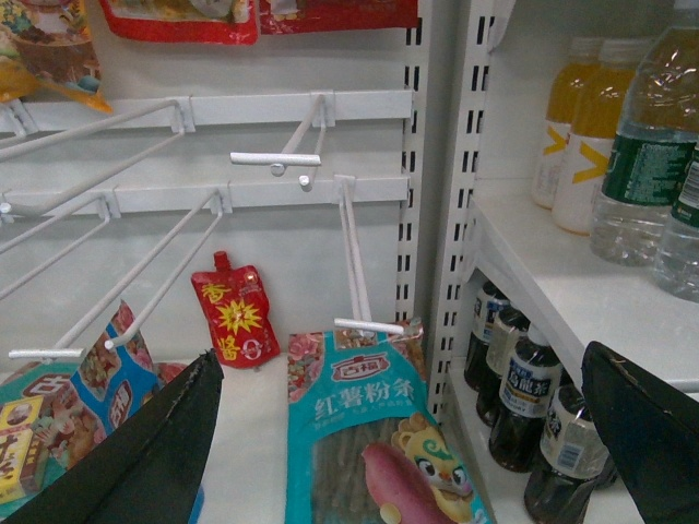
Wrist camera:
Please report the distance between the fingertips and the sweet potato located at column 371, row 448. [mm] 395mm.
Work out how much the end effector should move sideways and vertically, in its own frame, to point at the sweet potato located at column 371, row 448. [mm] 5mm right, then 321mm down.
